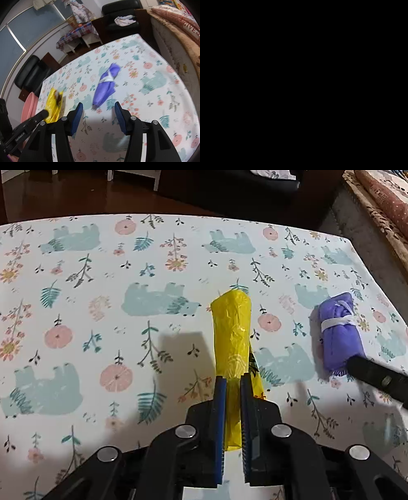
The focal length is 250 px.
- distance the floral bear cloth at 87,277 and the rolled yellow plastic bag at 231,334
Measure in millimeters.
- 151 mm.
- The spot at pixel 172,182 and the white strip at 335,322: distance, in millimeters?
- 1362 mm.
- depth from camera for the spot at pixel 397,180
Measure in millimeters.
- 878 mm.
- Give the depth of the white strip at 335,322 relative to the camera. Measure in millimeters.
- 209 mm.
- I need to know: is the rolled yellow plastic bag at 231,334 nearer the camera than the floral bear cloth at 87,277 is? Answer yes or no.
- Yes.
- Determine whether the spot at pixel 228,246 is positioned farther from the camera than the spot at pixel 106,297. Answer yes or no.
- Yes.
- distance from camera to the spot at pixel 116,369, in millimeters?
- 171 mm.
